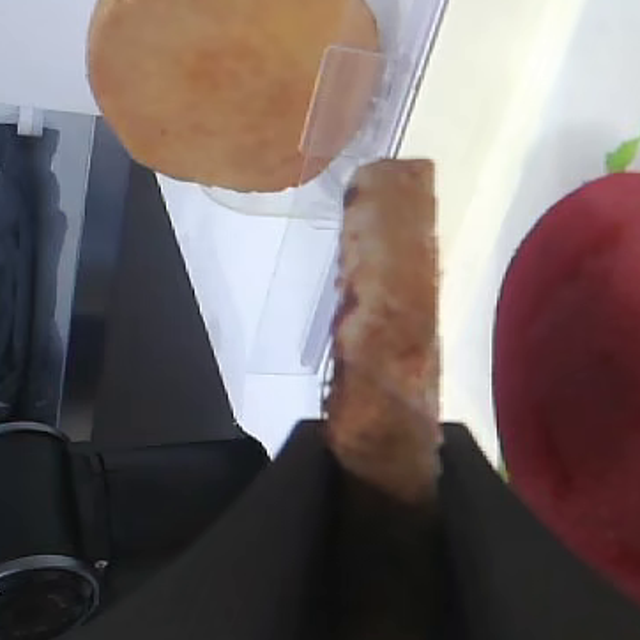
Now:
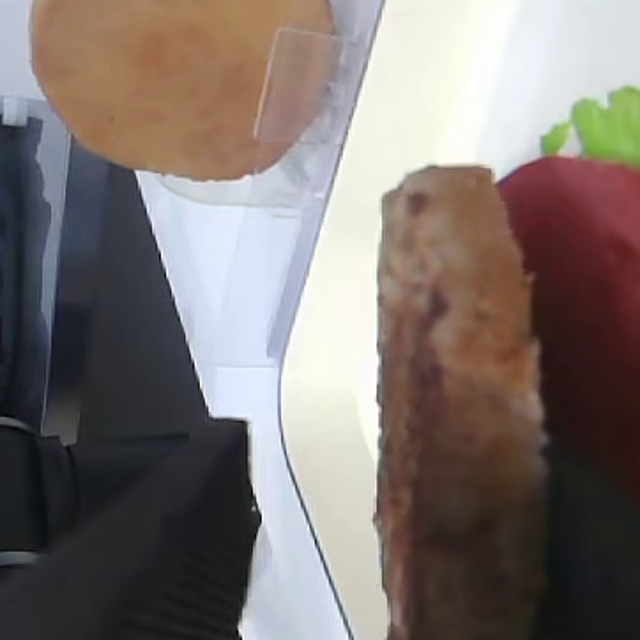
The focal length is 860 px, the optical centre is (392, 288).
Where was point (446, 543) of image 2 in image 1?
moved
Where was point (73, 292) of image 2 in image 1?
[88, 302]
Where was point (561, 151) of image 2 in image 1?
[629, 167]
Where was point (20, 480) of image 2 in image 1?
[51, 484]
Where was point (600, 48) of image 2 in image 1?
out of view
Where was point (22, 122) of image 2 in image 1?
[37, 133]
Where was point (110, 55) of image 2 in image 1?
[164, 70]
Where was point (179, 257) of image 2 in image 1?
[205, 267]
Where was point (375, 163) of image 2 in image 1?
hidden
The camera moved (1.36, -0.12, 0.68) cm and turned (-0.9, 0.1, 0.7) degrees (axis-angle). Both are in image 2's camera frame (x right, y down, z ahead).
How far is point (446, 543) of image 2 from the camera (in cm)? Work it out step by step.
In image 1: it moved, so can't triangulate
Estimated depth ~ 10.3 cm
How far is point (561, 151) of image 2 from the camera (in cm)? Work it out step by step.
In image 1: (629, 167)
Lens distortion: small
Corrected for the turn = (629, 167) rotated by (0.9, -0.1, -0.7) degrees = (626, 150)
Shift in x = 626 - 561 = 65 px
Pixels from centre = 626 - 392 = 234 px
Depth = (focal length * move right - pixels from centre * move ahead) / shift = (860 * 1.36 - 234 * 0.68) / 65 = (1169.6 - 159.12) / 65 = 1010.48 / 65 = 15.5 cm
